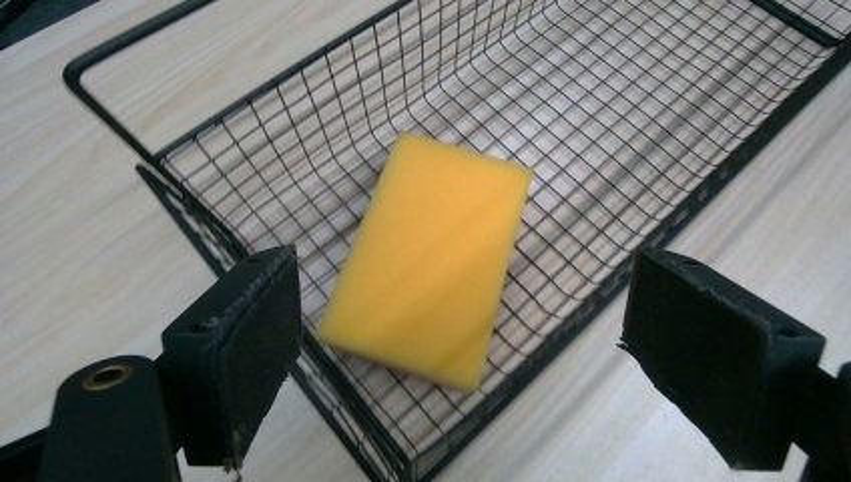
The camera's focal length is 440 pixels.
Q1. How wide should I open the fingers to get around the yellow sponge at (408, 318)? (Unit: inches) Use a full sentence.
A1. A gripper closing on the yellow sponge at (408, 318) needs an opening of about 2.6 inches.

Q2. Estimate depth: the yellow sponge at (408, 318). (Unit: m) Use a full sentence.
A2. Along the camera's viewing axis, the yellow sponge at (408, 318) is 0.180 meters out.

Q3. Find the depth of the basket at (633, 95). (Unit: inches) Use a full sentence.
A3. Seen from the camera, the basket at (633, 95) lies at a depth of 10.4 inches.

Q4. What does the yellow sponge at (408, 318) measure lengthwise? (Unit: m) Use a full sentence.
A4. The length of the yellow sponge at (408, 318) is about 0.105 meters.

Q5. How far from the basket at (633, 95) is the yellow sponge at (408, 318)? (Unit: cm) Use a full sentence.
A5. The straight-line distance between the yellow sponge at (408, 318) and the basket at (633, 95) is 19.9 centimeters.

